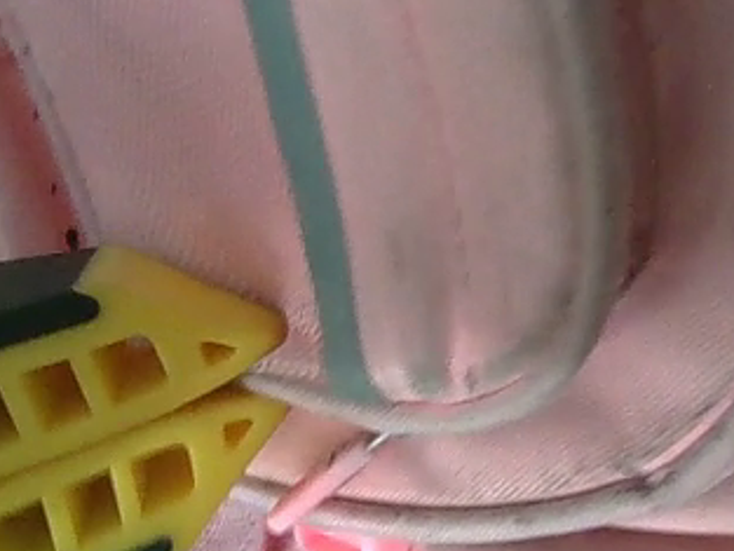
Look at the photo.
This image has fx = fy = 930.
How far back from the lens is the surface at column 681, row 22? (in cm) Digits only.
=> 9.9
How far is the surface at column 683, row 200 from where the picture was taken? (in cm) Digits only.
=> 10.7
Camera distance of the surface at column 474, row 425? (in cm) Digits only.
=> 13.3
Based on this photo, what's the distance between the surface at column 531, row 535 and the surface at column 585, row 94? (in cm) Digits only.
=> 7.0
